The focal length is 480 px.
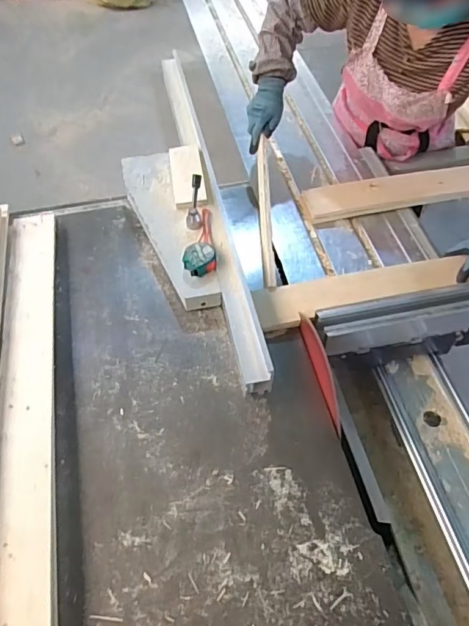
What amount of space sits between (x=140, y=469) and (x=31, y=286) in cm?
42.1

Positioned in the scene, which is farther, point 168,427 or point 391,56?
point 391,56

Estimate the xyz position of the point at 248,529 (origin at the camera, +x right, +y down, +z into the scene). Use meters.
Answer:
(0.021, 0.324, 0.717)

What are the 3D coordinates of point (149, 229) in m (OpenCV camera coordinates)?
(-0.180, -0.176, 1.012)

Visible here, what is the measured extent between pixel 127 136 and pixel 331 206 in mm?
1527

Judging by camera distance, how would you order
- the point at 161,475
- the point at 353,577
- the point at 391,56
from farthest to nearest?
the point at 391,56 > the point at 161,475 > the point at 353,577

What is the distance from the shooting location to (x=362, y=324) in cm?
88.0

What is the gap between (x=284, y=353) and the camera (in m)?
0.896

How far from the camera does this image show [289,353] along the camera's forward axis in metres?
0.894

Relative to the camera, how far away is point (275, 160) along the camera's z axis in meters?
1.211

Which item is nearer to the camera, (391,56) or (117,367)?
(117,367)

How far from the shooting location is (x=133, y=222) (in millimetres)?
1078

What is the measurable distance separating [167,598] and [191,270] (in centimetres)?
54.7

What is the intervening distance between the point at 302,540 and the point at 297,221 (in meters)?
0.681

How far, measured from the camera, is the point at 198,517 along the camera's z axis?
727 millimetres

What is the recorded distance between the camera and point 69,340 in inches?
35.13

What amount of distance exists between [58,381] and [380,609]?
61.2cm

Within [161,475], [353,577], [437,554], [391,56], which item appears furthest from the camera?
[391,56]

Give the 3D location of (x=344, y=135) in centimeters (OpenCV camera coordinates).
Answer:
(29.6, -47.9, 129.7)

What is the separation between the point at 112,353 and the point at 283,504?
0.402 m

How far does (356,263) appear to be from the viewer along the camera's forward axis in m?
1.042

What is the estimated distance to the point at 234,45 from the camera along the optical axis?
152.0cm

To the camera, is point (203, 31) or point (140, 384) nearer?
point (140, 384)
